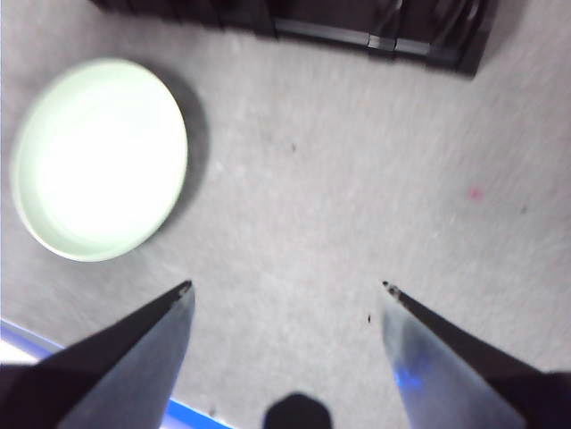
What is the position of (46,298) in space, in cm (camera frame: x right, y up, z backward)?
(-25.6, -8.9, -42.0)

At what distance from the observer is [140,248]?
0.399 m

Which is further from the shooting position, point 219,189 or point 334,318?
point 219,189

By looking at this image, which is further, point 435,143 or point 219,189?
point 219,189

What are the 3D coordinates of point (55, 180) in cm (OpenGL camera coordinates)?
(-25.0, 3.5, -42.7)

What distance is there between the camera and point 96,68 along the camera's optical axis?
40.6 cm

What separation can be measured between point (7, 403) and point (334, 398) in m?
0.318

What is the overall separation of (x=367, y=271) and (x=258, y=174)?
0.435 feet

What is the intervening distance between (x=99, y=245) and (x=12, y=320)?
13.8 centimetres

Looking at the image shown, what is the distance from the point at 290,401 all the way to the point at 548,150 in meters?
0.291

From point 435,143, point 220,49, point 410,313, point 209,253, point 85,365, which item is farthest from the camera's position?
point 220,49

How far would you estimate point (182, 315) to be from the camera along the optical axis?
0.114m

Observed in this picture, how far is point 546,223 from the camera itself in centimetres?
30.9

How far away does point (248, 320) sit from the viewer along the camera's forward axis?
14.21 inches

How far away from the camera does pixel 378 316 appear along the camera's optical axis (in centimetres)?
33.3

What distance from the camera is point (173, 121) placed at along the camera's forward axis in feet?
1.306

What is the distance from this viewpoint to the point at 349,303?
0.340m

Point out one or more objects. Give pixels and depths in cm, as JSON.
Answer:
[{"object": "plate rack", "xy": [375, 30], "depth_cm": 34.9}, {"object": "green plate", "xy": [99, 156], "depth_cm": 42.1}]
